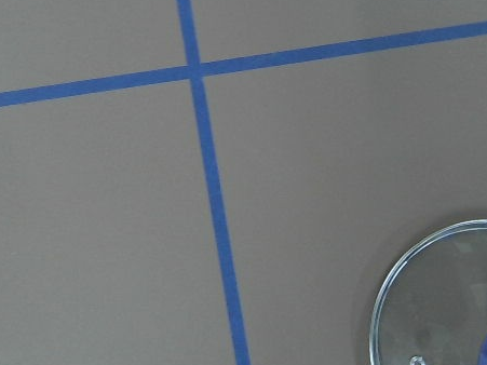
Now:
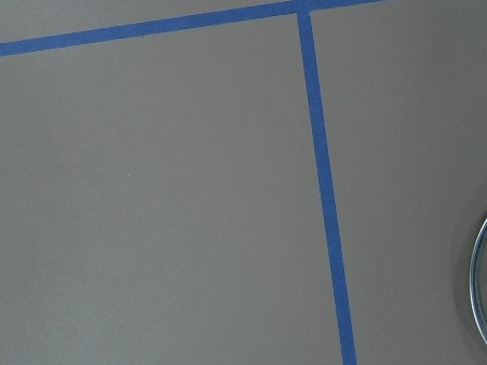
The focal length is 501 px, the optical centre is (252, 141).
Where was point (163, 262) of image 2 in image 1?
[52, 347]
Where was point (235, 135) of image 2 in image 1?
[128, 206]
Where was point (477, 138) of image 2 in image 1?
[372, 202]
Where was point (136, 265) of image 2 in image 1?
[22, 351]
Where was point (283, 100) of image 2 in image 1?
[178, 169]
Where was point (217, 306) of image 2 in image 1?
out of view
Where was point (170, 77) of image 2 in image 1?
[56, 146]
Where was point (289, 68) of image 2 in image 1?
[184, 135]
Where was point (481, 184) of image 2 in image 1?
[377, 247]
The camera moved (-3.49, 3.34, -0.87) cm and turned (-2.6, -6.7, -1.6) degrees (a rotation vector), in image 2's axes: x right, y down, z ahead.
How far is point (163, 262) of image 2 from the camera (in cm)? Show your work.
Match in image 1: (52, 347)
Lens distortion: small
With the camera's turn undone = (52, 347) rotated by (2.6, 6.7, 1.6) degrees = (115, 309)
Parallax in x = 115 - 163 = -48 px
Pixels from centre = 115 - 252 = -137 px
Depth = (focal length * move right - pixels from centre * move ahead) / parallax = (501 * (-3.49) - (-137) * (-0.87)) / (-48) = (-1748.49 - 119.19) / (-48) = -1867.68 / (-48) = 38.9 cm
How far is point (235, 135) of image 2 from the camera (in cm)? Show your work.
Match in image 1: (128, 206)
Lens distortion: small
With the camera's turn undone = (128, 206) rotated by (2.6, 6.7, 1.6) degrees = (188, 179)
Parallax in x = 188 - 235 = -47 px
Pixels from centre = 188 - 252 = -64 px
Depth = (focal length * move right - pixels from centre * move ahead) / parallax = (501 * (-3.49) - (-64) * (-0.87)) / (-47) = (-1748.49 - 55.68) / (-47) = -1804.17 / (-47) = 38.4 cm
